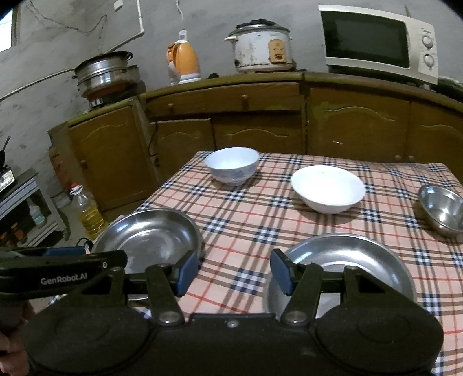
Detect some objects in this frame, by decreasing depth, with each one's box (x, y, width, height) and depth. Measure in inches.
cooking oil bottle: [70, 183, 38, 57], 41.2 in
wooden cabinet: [68, 106, 88, 105], 39.3 in
wooden cabinet: [153, 119, 61, 62], 38.6 in
orange electric kettle: [166, 30, 35, 55], 33.9 in
metal steamer pot: [73, 51, 67, 49], 31.5 in
wooden cabinet: [212, 113, 92, 41], 29.7 in
white rice cooker: [224, 19, 69, 54], 27.7 in
wooden cabinet: [204, 82, 100, 31], 25.7 in
wooden cabinet: [307, 88, 103, 74], 24.8 in
white bowl: [205, 147, 54, 39], 21.3 in
white bowl: [291, 165, 74, 49], 17.0 in
plaid tablecloth: [138, 152, 325, 223], 15.8 in
shallow metal bowl: [92, 209, 110, 65], 15.5 in
shallow metal bowl: [263, 233, 153, 85], 11.9 in

